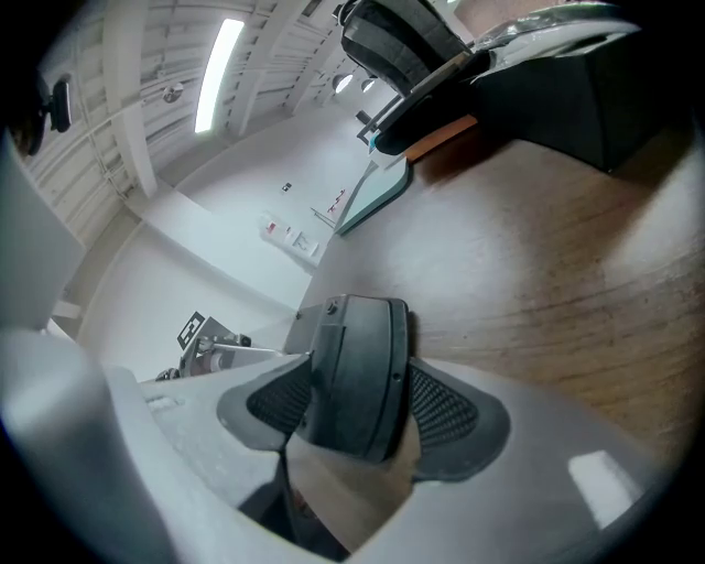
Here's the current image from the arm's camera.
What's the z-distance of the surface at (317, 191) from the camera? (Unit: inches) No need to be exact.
115
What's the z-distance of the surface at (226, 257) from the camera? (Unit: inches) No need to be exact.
63
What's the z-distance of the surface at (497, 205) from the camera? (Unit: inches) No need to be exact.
4
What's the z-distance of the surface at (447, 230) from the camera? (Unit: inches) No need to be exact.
6
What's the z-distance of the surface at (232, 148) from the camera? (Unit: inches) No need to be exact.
77
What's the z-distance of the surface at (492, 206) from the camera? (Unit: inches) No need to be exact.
4
